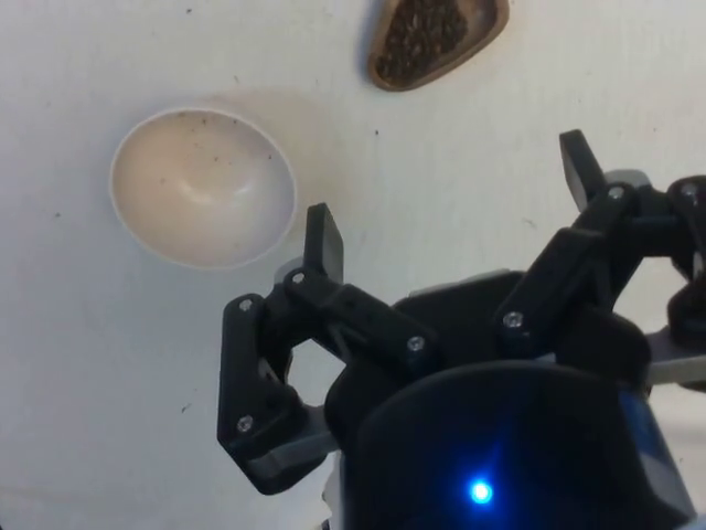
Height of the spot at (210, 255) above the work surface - 4.6 centimeters
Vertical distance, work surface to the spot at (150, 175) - 1.6 centimeters
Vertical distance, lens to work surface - 44.3 centimeters
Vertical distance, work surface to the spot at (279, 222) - 4.7 centimeters
